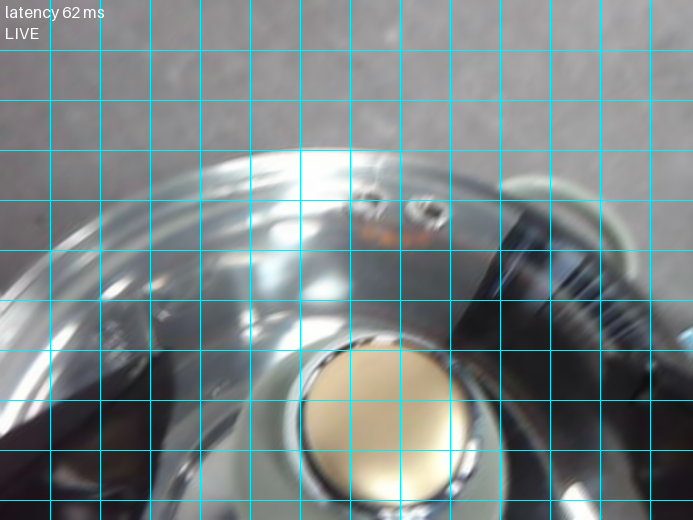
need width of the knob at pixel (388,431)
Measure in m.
approx. 0.040 m
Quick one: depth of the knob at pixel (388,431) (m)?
approx. 0.174 m
